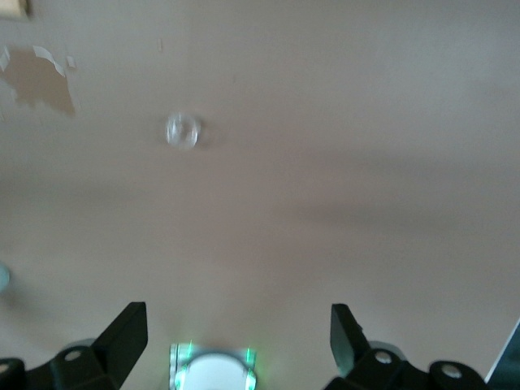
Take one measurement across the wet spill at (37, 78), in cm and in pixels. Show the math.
Real size ≈ 8.8 cm
Opposite edges: (37, 46), (37, 103)
Size in the image = 103 - 46 = 57 px
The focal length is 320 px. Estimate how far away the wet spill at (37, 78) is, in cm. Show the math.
Distance from the camera = focal length · real size / size in the image = 320 · 8.8 / 57 = 49.4 cm
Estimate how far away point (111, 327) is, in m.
0.123
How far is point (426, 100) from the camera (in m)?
0.531
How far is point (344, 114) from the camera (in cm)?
53.6
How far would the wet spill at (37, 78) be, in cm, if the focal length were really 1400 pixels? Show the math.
Distance from the camera = focal length · real size / size in the image = 1400 · 8.8 / 57 = 216.1 cm
